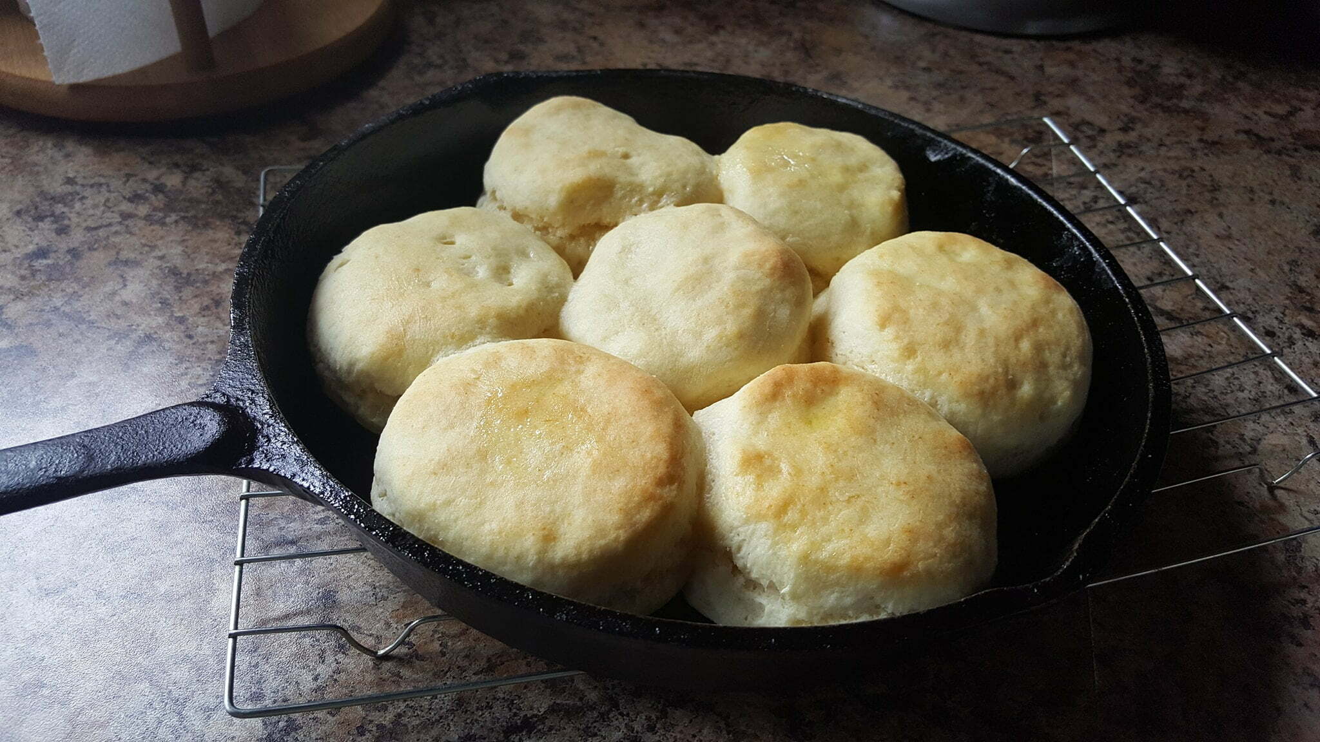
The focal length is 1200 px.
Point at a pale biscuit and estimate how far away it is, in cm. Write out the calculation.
Location: (548, 471)
Opposite edges: (390, 418), (691, 519)
Size in pixels = sqrt((691 - 390)**2 + (519 - 418)**2) = 317 px
True size ~ 8.5 cm
Distance = focal length * true size / size in pixels = 1200 * 8.5 / 317 = 32.2 cm
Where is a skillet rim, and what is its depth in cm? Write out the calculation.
Location: (671, 630)
Opposite edges: (222, 373), (1152, 478)
Size in pixels = sqrt((1152 - 222)**2 + (478 - 373)**2) = 936 px
True size ~ 23.9 cm
Distance = focal length * true size / size in pixels = 1200 * 23.9 / 936 = 30.6 cm
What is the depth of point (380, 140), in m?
0.437
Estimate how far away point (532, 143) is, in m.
0.427
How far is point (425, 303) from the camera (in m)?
0.366
